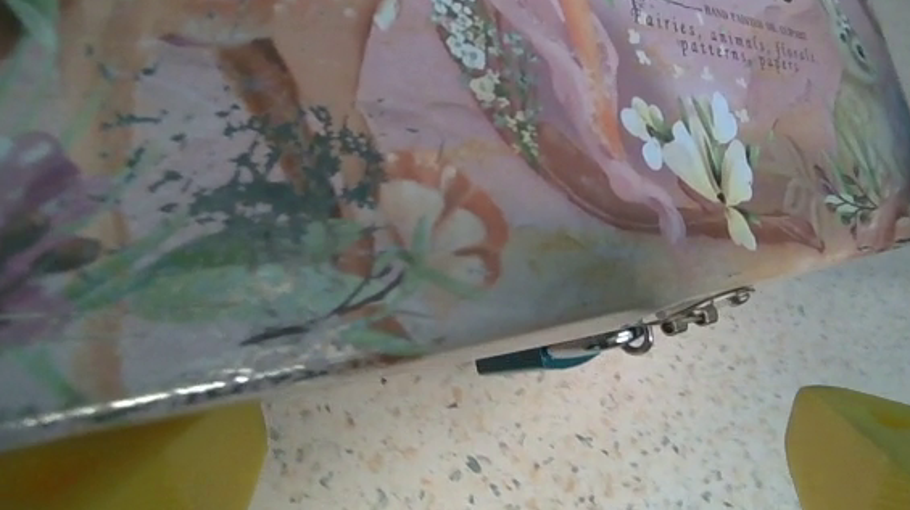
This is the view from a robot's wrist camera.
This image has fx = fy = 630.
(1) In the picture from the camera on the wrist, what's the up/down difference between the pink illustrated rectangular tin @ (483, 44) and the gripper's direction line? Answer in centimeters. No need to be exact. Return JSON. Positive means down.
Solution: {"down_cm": -5}
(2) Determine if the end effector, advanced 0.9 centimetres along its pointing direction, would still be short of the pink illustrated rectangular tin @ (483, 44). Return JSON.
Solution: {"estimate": true}
